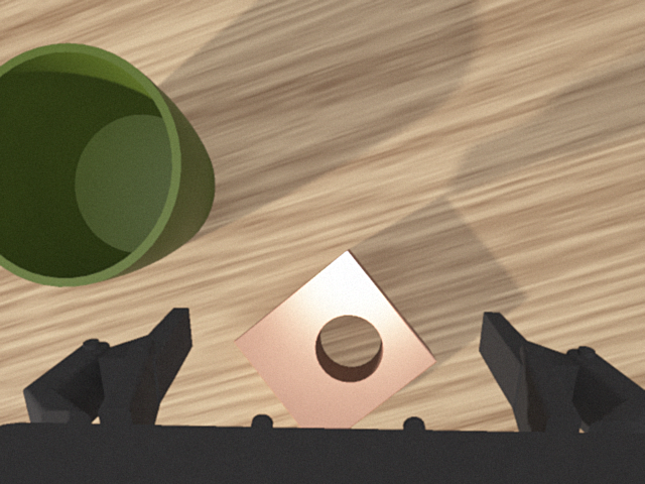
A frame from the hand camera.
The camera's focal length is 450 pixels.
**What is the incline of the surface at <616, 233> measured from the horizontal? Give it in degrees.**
0

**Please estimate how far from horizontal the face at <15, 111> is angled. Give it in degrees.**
85

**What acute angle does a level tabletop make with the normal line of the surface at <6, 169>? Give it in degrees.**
6

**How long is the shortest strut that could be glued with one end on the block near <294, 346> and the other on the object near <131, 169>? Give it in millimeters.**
48

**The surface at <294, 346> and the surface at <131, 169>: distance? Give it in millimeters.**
119

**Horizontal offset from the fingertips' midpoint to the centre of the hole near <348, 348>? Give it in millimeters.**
15

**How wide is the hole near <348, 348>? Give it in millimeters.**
30

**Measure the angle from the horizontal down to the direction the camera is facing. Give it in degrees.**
85

